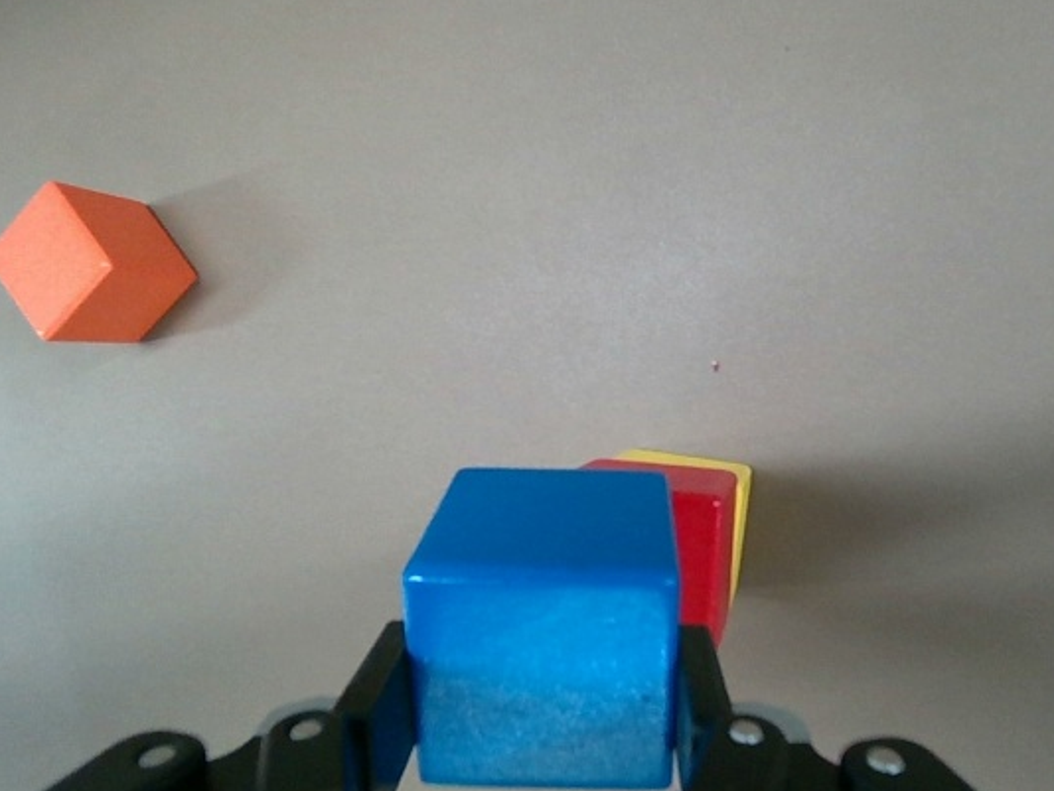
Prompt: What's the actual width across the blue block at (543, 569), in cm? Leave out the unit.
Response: 5.0

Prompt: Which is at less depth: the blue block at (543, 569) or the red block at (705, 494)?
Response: blue block

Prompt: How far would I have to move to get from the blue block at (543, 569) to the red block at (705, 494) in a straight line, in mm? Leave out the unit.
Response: 78

